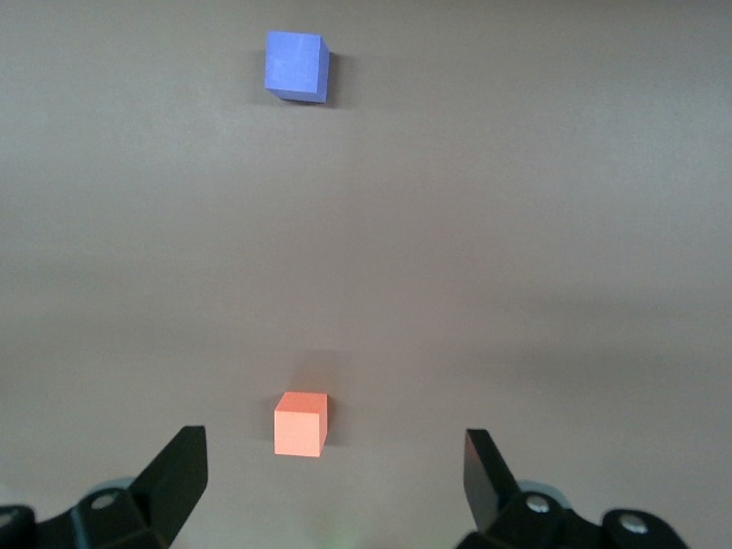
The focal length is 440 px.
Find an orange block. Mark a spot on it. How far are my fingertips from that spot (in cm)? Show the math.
Where the fingertips would meet: pixel (339, 437), depth: about 16.4 cm
Orange block: pixel (301, 412), depth: about 57.9 cm
Forward = object depth - fingertip depth = 57.9 - 16.4 = 41.5 cm
Right of the fingertips: about -7.8 cm
Down from the fingertips: about 11.9 cm
Total distance = sqrt(forward^2 + right^2 + down^2) = sqrt(41.5^2 + (-7.8)^2 + 11.9^2) = 43.9 cm
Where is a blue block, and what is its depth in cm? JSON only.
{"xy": [299, 57], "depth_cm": 48.1}
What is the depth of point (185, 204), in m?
0.587
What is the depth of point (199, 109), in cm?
56.0
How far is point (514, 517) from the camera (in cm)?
10.0
